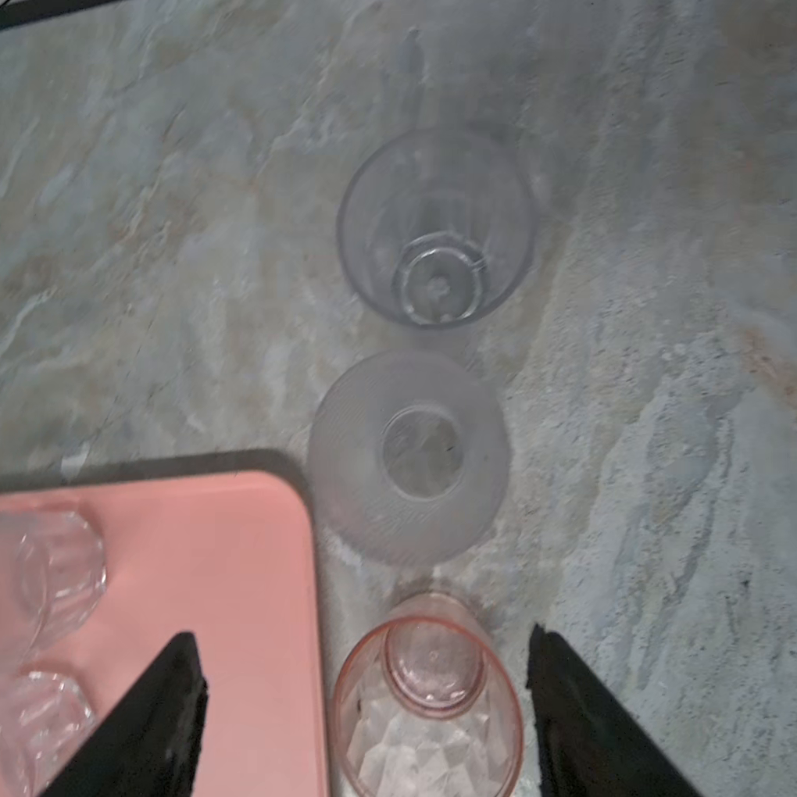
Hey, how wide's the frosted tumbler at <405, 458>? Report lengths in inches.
4.5 inches
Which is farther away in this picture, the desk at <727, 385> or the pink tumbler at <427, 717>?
the desk
